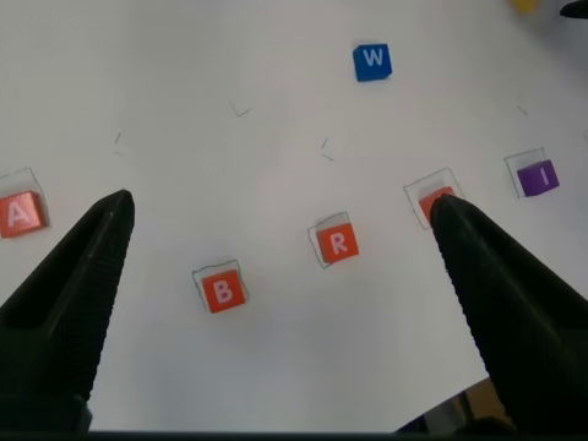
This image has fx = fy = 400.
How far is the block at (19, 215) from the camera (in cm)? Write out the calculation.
Real size ≈ 3.0 cm
Edge pixels: (14, 195), (24, 233)
Size in pixels = √((24 - 14)² + (233 - 195)²) = 39 px
Distance from the camera = focal length · real size / size in pixels = 400 · 3.0 / 39 = 30.8 cm
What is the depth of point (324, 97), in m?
0.372
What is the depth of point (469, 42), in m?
0.409
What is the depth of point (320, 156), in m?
0.367
